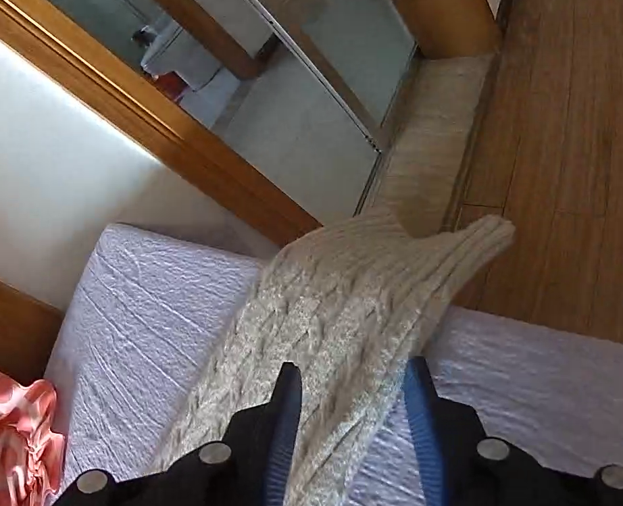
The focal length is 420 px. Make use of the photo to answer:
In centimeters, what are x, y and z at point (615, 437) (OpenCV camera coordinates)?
(7.4, 4.6, 7.5)

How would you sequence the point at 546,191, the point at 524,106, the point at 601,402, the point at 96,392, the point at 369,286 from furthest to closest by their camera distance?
the point at 524,106, the point at 546,191, the point at 96,392, the point at 369,286, the point at 601,402

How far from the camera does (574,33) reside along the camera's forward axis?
3.103 ft

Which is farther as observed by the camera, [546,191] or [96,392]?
[546,191]

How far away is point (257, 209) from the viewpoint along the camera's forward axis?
0.463 metres

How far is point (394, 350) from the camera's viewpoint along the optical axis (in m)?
0.124

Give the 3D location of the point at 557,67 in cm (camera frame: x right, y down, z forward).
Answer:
(67.8, -53.7, 93.8)

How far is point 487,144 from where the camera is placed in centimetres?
96.9

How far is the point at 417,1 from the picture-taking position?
103.0 centimetres

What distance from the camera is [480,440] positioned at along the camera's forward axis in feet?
0.240

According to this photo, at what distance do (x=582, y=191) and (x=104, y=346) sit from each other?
36.01 inches

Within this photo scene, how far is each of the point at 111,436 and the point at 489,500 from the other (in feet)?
0.693

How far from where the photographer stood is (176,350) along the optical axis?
0.637 ft

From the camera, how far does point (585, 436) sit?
3.15 inches

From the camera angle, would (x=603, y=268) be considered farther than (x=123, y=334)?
Yes

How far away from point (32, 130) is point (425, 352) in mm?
373

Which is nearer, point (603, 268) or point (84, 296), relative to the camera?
point (84, 296)

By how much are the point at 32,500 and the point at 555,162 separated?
107.6 cm

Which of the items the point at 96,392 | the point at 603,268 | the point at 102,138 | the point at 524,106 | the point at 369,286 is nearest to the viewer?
the point at 369,286

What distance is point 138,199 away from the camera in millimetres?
385

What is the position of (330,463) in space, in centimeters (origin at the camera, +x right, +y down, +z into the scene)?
(0.5, 6.5, 11.8)

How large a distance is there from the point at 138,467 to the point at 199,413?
0.056 metres
